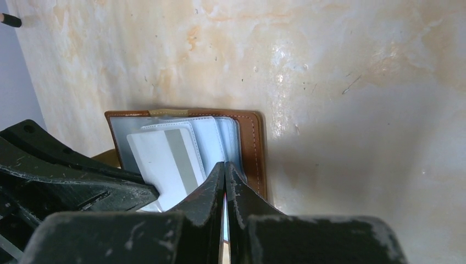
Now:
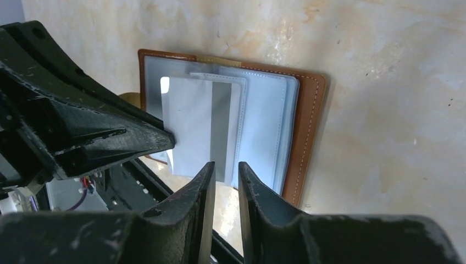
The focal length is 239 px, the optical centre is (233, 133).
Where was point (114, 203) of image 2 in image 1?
hidden
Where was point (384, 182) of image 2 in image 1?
[290, 177]
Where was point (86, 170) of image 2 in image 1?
moved
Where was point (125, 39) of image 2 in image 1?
[95, 101]
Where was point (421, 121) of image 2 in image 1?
[292, 109]
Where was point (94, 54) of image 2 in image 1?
[81, 120]
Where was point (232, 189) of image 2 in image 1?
hidden
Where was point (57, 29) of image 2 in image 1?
[57, 106]
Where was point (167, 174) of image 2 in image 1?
hidden
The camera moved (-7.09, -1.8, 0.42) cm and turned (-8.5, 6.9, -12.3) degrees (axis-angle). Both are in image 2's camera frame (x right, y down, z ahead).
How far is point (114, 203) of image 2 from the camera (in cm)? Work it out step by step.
In image 1: hidden, so can't triangulate
Estimated depth: about 38.7 cm
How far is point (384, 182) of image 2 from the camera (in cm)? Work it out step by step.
In image 1: (290, 177)
Lens distortion: small
Corrected for the turn = (290, 177) rotated by (8.5, -6.9, 12.3) degrees = (253, 148)
Parallax in x = 253 - 384 = -131 px
Pixels from centre = 253 - 233 = 20 px
Depth = (focal length * move right - pixels from centre * move ahead) / parallax = (239 * (-7.09) - 20 * 0.42) / (-131) = (-1694.51 - 8.4) / (-131) = -1702.91 / (-131) = 13.0 cm
